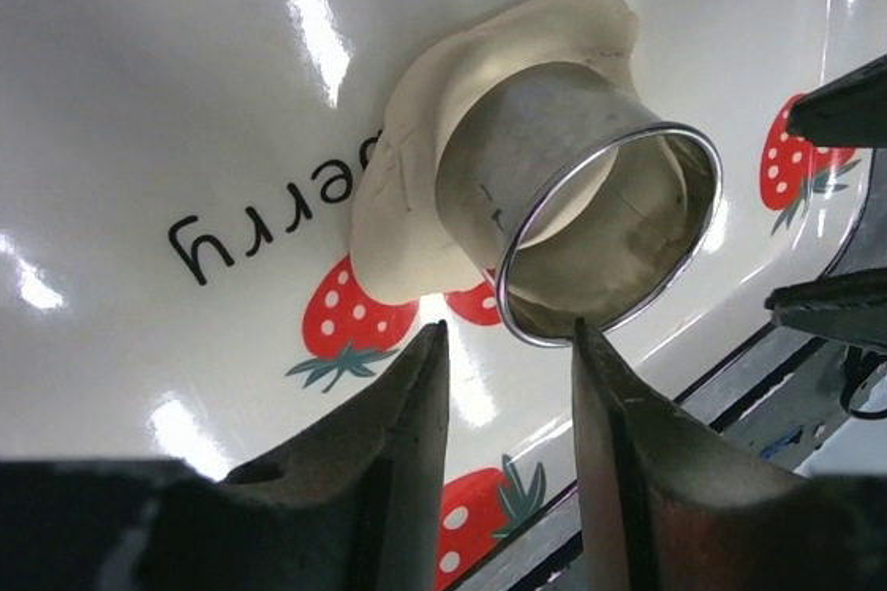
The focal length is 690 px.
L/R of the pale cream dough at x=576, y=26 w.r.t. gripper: Right
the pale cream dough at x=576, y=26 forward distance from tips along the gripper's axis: 64 mm
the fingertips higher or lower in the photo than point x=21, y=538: Higher
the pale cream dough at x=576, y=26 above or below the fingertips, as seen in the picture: Above
